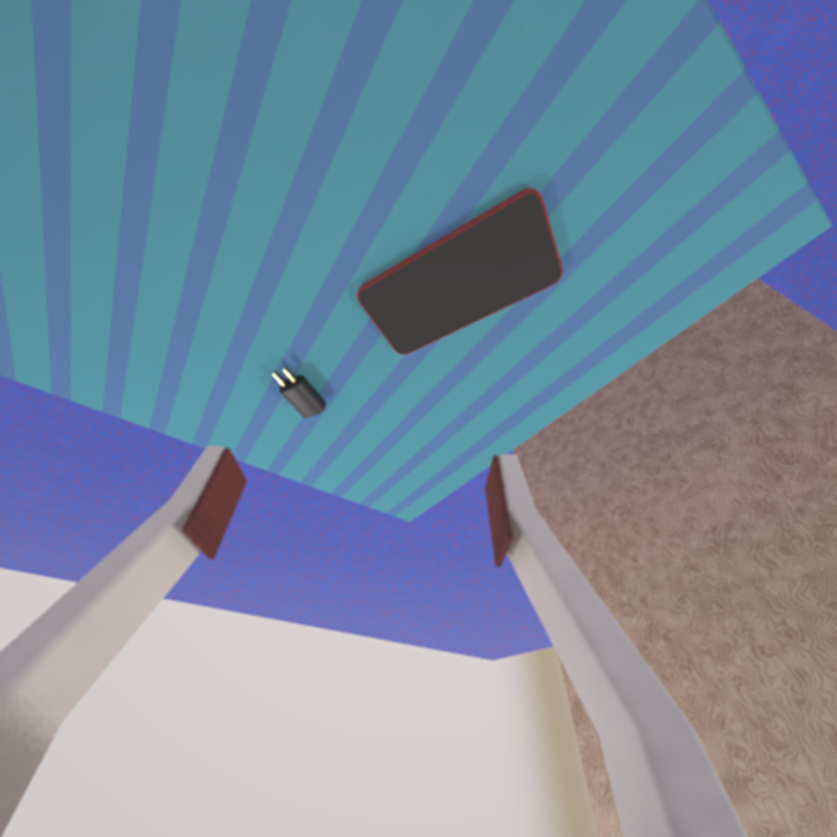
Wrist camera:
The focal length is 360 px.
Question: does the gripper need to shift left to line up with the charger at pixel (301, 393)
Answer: Yes.

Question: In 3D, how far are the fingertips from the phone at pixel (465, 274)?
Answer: 21.1 cm.

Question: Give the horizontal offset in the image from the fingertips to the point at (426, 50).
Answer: Right: 1.8 cm.

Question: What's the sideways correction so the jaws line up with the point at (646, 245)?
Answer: Right: 18.4 cm.

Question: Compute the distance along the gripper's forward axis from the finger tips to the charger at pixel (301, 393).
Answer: 19.2 cm.

